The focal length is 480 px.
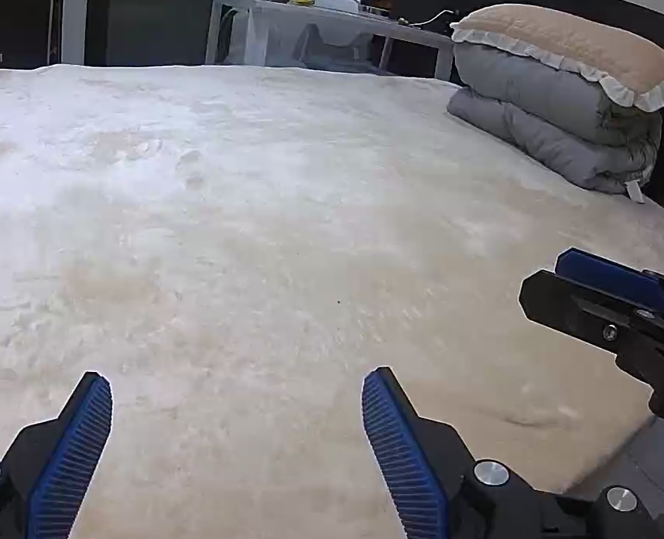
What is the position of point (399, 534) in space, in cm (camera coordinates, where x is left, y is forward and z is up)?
(-5.3, 28.8, -17.8)

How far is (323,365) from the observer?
41.7cm

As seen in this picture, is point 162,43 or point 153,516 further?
point 162,43

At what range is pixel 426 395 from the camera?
1.356 feet

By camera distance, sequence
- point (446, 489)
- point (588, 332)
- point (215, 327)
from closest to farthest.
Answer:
point (446, 489)
point (588, 332)
point (215, 327)

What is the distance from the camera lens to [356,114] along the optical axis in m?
1.146

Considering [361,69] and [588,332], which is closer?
[588,332]

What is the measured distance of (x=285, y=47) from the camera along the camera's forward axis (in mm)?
2256

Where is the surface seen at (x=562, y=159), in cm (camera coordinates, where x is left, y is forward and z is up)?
(-62.6, 115.3, 28.3)

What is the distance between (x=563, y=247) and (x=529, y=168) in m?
0.425

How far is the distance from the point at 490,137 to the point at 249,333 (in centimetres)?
113.7

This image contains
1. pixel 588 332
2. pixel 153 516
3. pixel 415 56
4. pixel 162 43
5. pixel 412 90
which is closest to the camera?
pixel 588 332

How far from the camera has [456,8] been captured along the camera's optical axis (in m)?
1.914

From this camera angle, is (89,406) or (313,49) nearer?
(89,406)

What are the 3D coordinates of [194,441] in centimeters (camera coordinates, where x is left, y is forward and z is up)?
(9.4, 31.5, -12.3)

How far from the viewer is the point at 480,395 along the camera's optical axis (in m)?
0.427

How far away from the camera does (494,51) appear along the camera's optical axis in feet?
4.214

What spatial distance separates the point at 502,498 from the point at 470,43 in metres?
1.544

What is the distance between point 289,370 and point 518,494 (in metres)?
0.335

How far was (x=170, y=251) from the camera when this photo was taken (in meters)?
0.501

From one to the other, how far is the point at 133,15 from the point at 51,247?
1.906 meters

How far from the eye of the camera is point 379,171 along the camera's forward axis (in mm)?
825

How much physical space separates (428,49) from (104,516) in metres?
2.294
